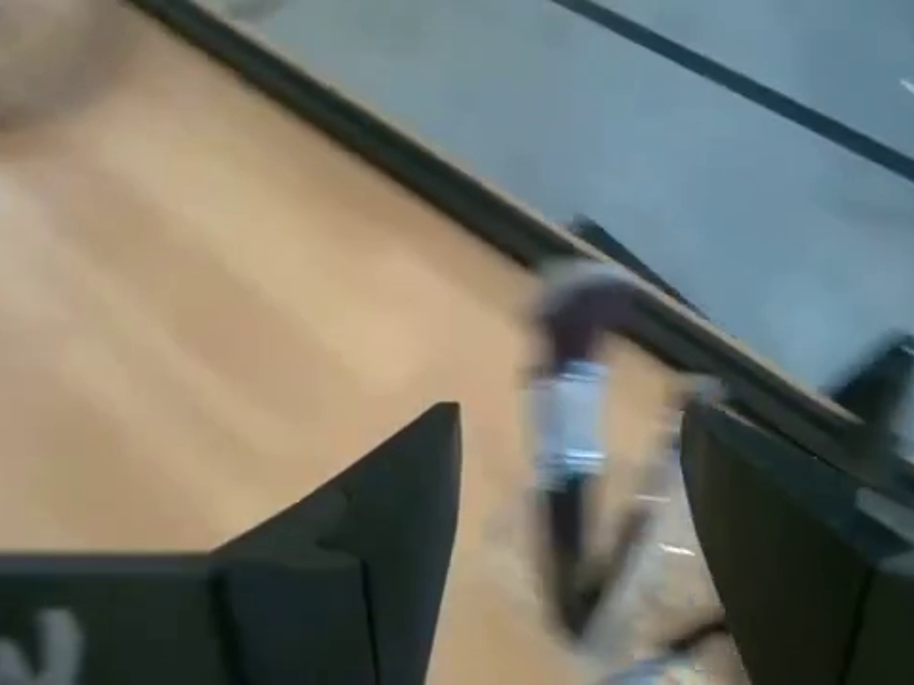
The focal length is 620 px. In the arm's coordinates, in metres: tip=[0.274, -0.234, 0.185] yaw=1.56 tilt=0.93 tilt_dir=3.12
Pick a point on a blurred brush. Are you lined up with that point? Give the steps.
Blurred brush: at (570, 408)
Where the gripper would land, going straight down: (528, 613)
Offset right in the picture ≈ 0.011 m
Offset up in the picture ≈ 0.044 m
Picture right, in the arm's axes = (cos(yaw), sin(yaw)) = (cos(1.56), sin(1.56)) = (0.011, 1.000)
Picture up, in the arm's axes = (-sin(yaw), cos(yaw)) = (-1.000, 0.011)
Move = offset right × picture right + offset up × picture up = 0.011 × (0.011, 1.000) + 0.044 × (-1.000, 0.011) = (-0.044, 0.011) m
New position = tip + move = (0.274, -0.234) + (-0.044, 0.011) = (0.230, -0.223) m
Distance to move = √((-0.044)² + 0.011²) = 0.045 m
Lined up (within 0.02 m)? 0.045 ≥ 0.02, so no
